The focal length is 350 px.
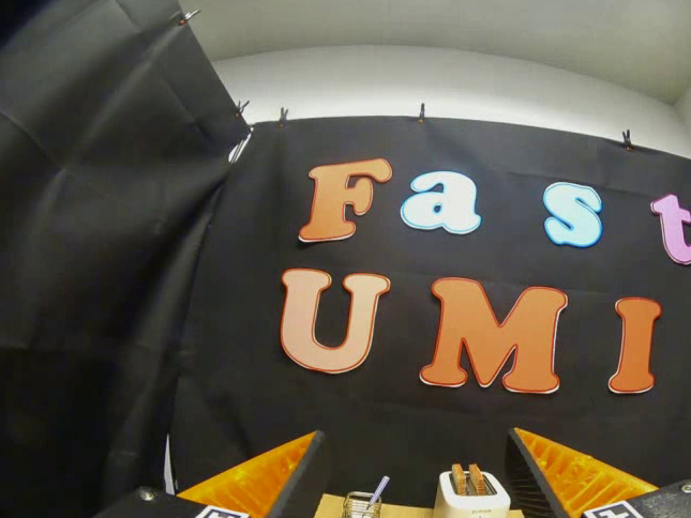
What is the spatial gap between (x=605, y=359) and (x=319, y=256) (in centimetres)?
83.7

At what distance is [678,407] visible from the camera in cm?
54.5

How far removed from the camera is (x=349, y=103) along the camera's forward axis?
5.658 ft

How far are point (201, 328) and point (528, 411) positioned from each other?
92.4 cm

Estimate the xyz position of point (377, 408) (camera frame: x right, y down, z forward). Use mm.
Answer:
(64, 403, 759)

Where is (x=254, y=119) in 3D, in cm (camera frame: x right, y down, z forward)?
(-45.3, -74.4, 149.0)

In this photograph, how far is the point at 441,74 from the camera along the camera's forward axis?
1782 mm

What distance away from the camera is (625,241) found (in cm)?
79.5

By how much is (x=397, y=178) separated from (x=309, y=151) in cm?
38.1

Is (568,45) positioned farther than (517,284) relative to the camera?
Yes

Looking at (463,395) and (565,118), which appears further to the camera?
(565,118)

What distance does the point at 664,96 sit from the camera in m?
1.616

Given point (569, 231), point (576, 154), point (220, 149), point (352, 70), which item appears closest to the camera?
point (569, 231)

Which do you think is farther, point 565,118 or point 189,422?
point 565,118

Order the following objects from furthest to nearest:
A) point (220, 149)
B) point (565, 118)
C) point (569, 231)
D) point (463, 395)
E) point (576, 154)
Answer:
point (565, 118) → point (220, 149) → point (576, 154) → point (569, 231) → point (463, 395)

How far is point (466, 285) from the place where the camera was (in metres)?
0.829

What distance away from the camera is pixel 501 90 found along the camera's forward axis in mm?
1663

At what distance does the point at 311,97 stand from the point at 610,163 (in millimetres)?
1557

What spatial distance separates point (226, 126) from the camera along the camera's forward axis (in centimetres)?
123.2

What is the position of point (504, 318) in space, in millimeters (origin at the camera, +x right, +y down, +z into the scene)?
(379, 162, 772)

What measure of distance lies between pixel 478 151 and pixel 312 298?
2.488ft

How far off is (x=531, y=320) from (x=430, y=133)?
2.696ft

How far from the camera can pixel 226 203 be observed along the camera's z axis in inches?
46.59
